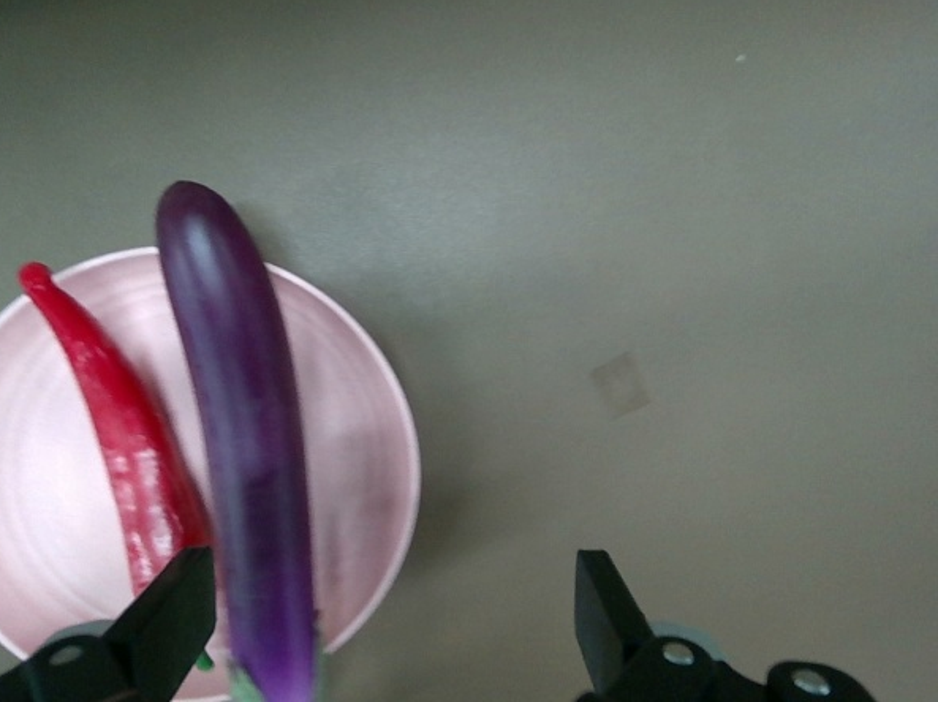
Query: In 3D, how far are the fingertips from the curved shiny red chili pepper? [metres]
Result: About 0.136 metres.
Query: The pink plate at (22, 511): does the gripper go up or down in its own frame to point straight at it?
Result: Down.
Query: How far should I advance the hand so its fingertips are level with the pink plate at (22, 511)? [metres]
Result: About 0.102 metres.
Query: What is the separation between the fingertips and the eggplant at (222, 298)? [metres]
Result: About 0.112 metres.
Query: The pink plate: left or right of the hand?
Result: Left.
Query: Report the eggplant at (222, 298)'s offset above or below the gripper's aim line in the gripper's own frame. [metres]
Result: 0.068 metres up.
